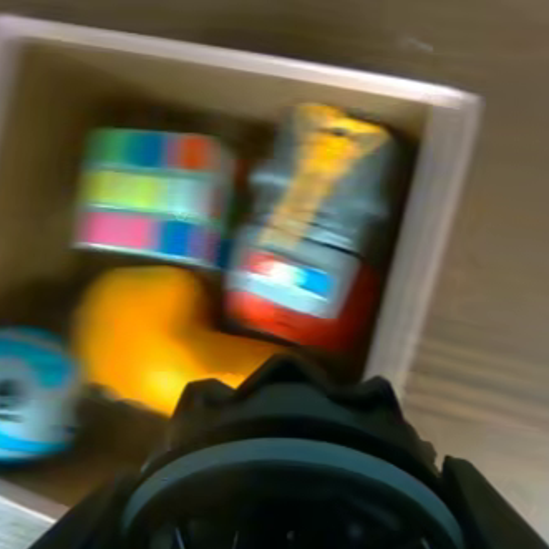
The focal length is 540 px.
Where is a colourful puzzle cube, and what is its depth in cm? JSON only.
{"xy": [158, 173], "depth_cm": 24.3}
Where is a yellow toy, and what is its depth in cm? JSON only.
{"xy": [150, 347], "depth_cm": 24.1}
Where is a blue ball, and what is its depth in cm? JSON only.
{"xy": [5, 400], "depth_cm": 22.3}
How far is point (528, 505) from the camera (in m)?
0.26
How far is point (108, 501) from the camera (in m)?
0.07
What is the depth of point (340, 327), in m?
0.23
